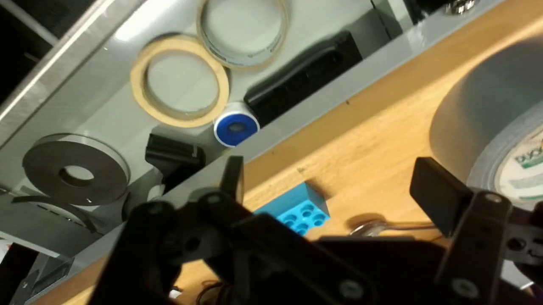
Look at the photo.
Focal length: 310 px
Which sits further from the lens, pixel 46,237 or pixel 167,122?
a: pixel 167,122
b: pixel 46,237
b
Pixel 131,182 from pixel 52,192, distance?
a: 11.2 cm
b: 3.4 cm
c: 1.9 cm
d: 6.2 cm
a
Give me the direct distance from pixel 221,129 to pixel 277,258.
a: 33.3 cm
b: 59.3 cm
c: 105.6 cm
a
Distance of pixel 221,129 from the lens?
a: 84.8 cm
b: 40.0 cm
b
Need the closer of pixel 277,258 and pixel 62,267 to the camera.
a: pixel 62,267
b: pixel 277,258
b
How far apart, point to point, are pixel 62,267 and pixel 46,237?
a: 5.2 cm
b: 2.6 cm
a
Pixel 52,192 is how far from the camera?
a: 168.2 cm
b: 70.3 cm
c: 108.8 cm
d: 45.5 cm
d
